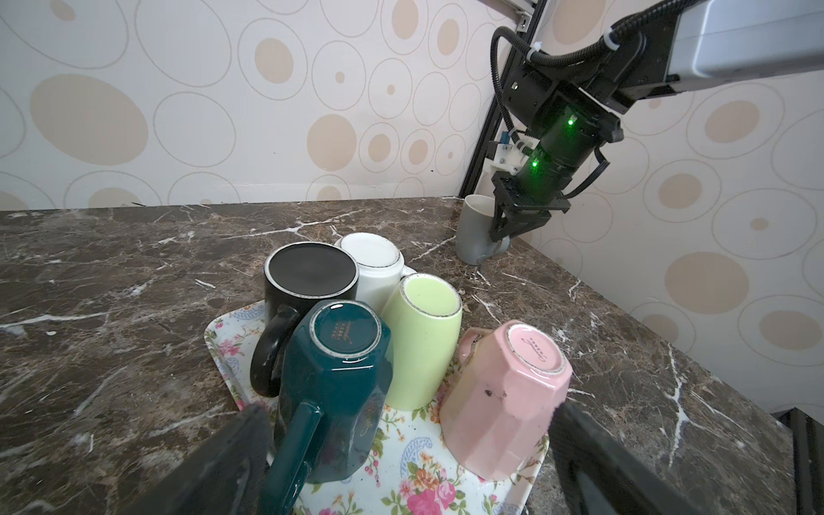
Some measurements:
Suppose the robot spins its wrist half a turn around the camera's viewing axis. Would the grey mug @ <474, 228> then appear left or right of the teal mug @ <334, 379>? Left
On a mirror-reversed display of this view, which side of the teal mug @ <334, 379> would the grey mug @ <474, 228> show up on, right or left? Left
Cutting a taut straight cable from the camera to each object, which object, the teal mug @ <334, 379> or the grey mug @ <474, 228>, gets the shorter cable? The teal mug
